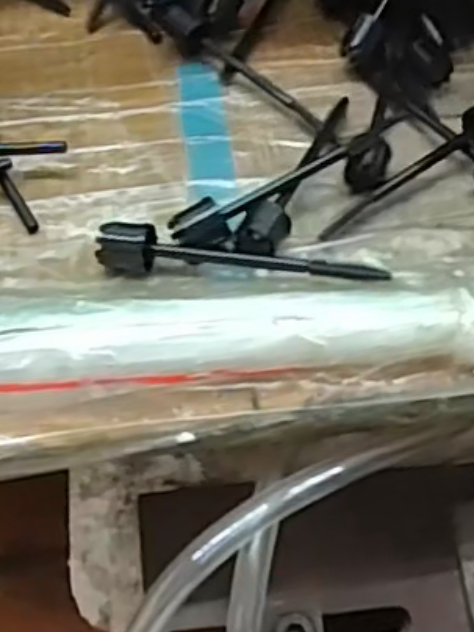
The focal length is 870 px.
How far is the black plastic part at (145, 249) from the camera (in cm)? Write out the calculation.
Edge pixels: (95, 254), (385, 269)
True size: about 8.7 cm
Size in the image = sqrt((385 - 95)^2 + (269 - 254)^2) = 290 px
Distance from the camera = focal length * true size / size in the image = 870 * 8.7 / 290 = 26.1 cm
